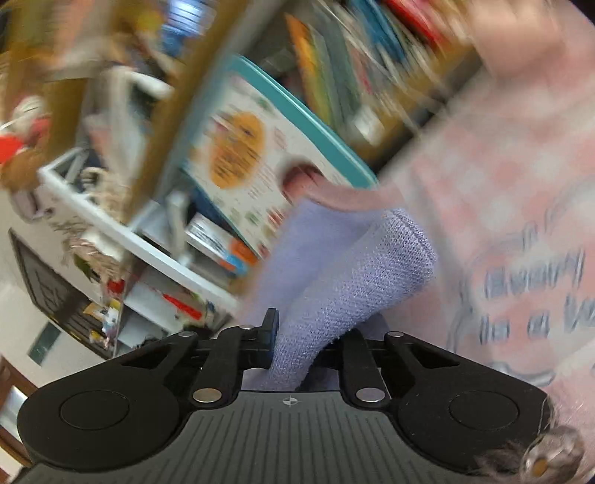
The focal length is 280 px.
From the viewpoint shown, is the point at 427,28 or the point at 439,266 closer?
the point at 439,266

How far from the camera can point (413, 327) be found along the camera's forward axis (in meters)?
0.190

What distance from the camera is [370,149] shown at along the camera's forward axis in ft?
1.178

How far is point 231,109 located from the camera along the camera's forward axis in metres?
0.391

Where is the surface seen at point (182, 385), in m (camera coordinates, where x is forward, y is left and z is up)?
(0.064, 0.028, -0.036)

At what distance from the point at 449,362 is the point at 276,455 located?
0.179 ft

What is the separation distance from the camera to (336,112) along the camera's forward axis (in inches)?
15.26

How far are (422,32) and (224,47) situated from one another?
0.297 m

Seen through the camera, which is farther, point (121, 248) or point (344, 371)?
point (121, 248)

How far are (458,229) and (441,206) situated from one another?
0.047m

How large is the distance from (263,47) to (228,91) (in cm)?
10.7

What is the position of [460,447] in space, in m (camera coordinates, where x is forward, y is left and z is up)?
(0.034, -0.032, -0.037)

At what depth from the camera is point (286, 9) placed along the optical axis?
0.331 metres

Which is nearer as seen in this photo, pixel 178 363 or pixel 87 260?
pixel 178 363

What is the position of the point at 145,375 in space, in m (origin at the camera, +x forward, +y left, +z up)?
(0.058, 0.036, -0.032)

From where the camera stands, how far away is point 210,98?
393 mm

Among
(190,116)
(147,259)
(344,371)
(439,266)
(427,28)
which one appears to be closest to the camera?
(344,371)

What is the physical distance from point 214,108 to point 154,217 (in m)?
0.298

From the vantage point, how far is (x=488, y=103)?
234 mm

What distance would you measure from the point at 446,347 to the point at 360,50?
0.397 metres

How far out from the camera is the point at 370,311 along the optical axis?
8.3cm

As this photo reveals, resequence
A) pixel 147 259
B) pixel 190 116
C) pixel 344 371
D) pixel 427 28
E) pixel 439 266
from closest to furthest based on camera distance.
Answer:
pixel 344 371 → pixel 439 266 → pixel 427 28 → pixel 190 116 → pixel 147 259

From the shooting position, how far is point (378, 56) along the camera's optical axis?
0.325 meters
